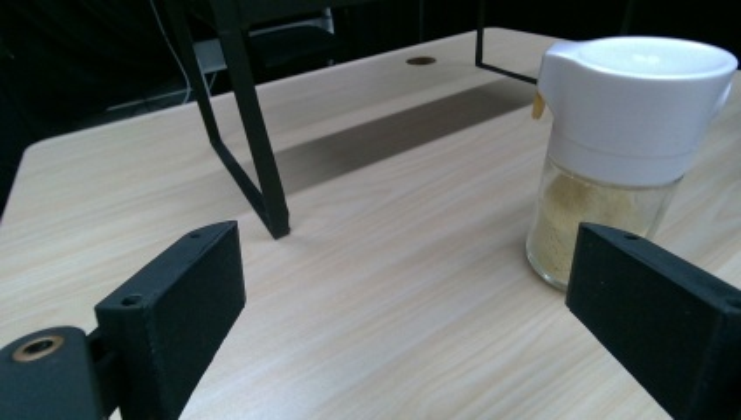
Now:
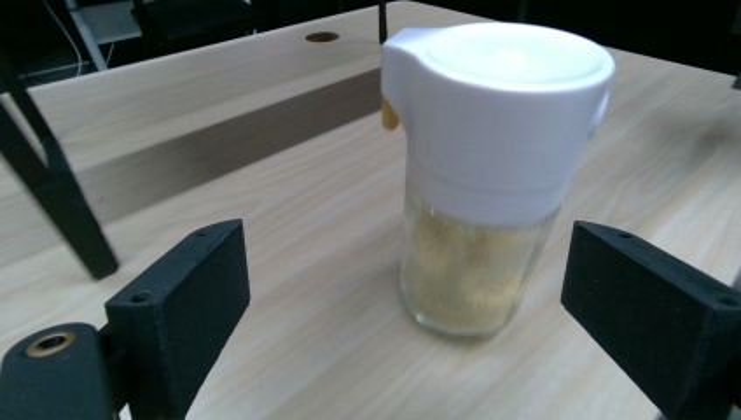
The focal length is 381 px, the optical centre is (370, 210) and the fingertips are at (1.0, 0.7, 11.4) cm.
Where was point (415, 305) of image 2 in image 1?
[543, 265]
